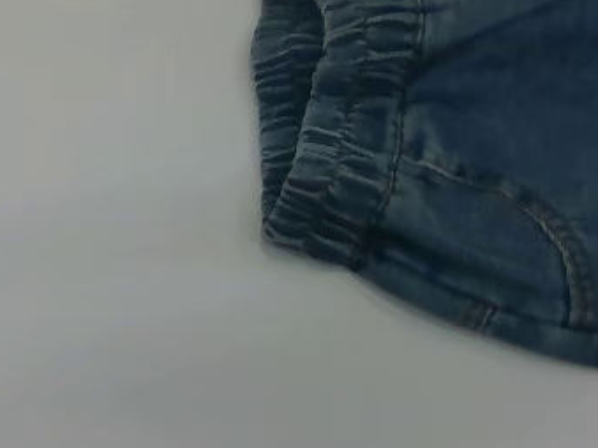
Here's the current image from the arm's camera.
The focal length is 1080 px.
The estimated depth of the waistband at (x=327, y=69) from the camera is 0.47 meters.
From the viewpoint of this photo, point (x=193, y=78) is 0.50 meters away.
Judging by eye, point (x=154, y=283) is 0.46 meters from the camera.
Point (x=307, y=210) has a depth from the camera of 0.45 meters.
